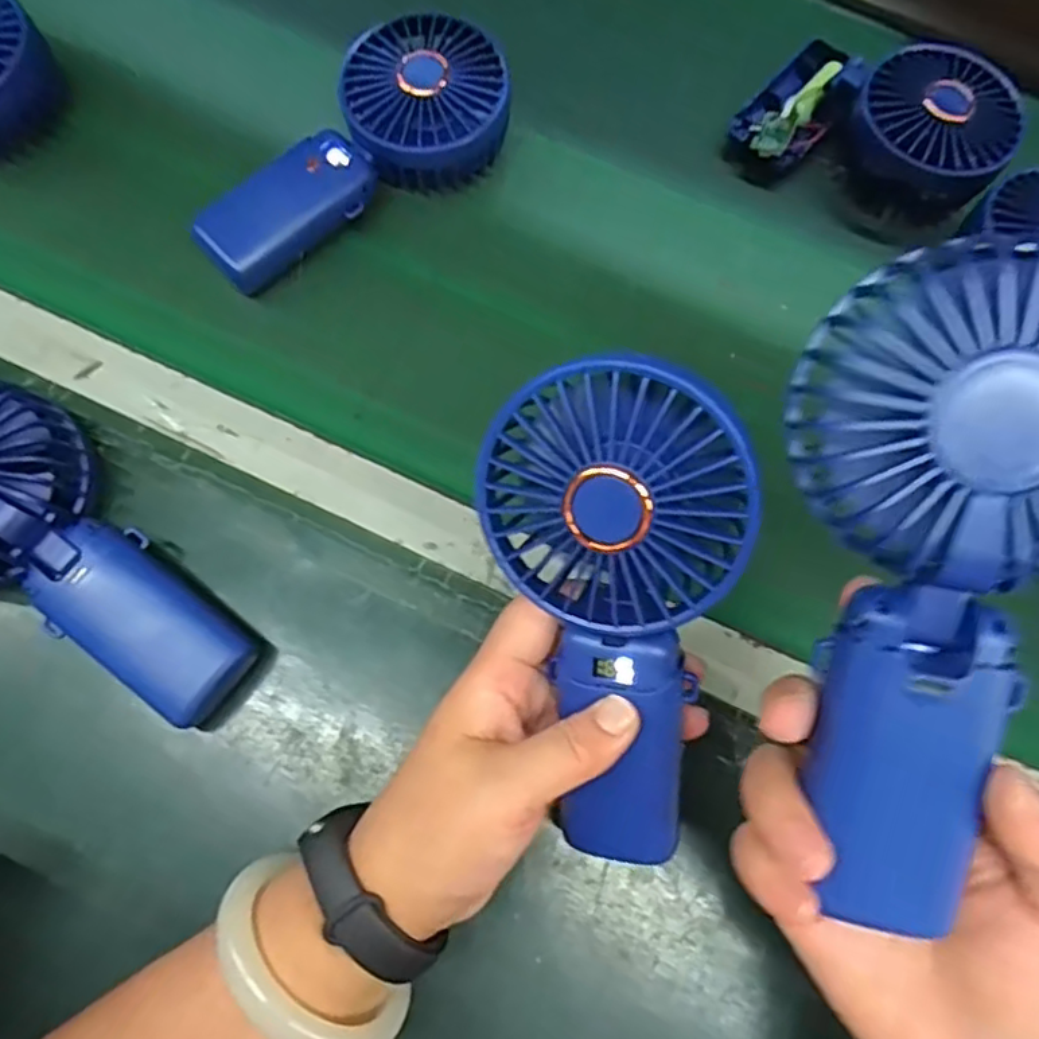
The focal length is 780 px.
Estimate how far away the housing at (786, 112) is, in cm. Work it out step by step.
Endpoints: (849, 57), (738, 169)
Physical size ≈ 9.0 cm
Size in pixels = √((849 - 738)² + (169 - 57)²) = 158 px
Depth = focal length · physical size / size in pixels = 780 · 9.0 / 158 = 44.4 cm
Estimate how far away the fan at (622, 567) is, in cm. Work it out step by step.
Endpoints: (538, 375), (667, 858)
Physical size ≈ 16.9 cm
Size in pixels = √((667 - 538)² + (858 - 375)²) = 500 px
Depth = focal length · physical size / size in pixels = 780 · 16.9 / 500 = 26.4 cm
